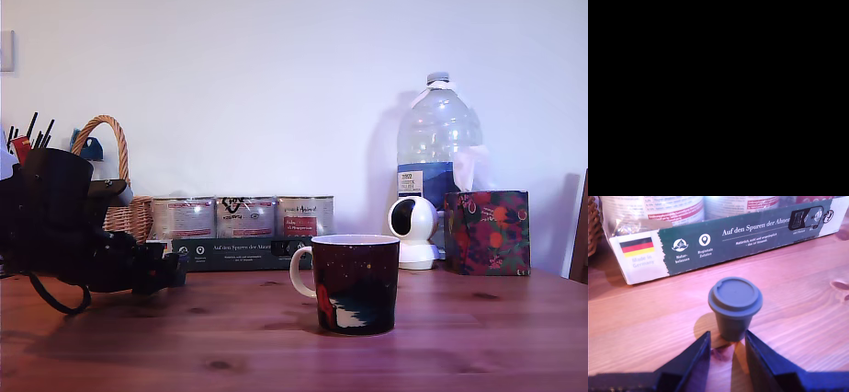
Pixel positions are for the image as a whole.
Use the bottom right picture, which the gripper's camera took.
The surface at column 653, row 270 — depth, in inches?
It's about 7.4 in away.
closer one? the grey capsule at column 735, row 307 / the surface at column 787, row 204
It's the grey capsule at column 735, row 307.
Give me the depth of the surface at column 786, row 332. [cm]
14.8 cm or so.
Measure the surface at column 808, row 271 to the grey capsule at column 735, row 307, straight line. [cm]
Straight line: 14.1 cm.
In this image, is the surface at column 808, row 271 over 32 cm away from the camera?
nope
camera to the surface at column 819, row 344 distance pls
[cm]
I'd estimate 13.9 cm.
